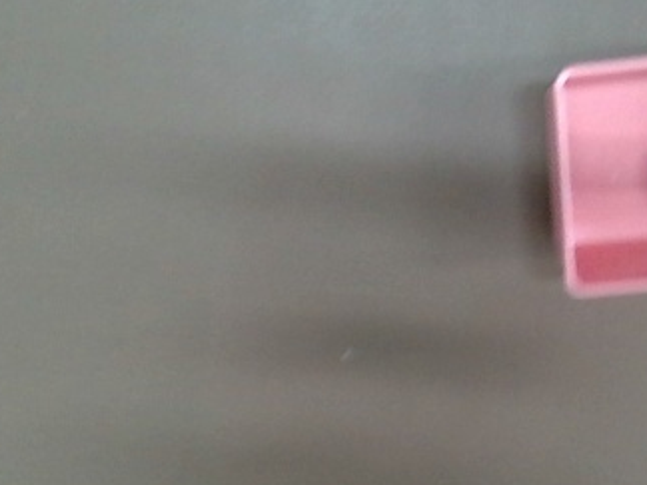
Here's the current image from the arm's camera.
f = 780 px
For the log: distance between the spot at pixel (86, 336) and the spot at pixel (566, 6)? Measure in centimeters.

34

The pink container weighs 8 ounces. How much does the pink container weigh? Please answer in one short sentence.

The pink container weighs 8 ounces.

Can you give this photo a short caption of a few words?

Pink container on a grey surface

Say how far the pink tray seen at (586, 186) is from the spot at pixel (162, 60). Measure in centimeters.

25

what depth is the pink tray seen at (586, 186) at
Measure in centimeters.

43

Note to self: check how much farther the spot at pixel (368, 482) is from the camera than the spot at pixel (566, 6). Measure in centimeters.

6

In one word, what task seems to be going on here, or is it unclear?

Unclear

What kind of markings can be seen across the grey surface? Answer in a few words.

Soft, blurry dark shadows

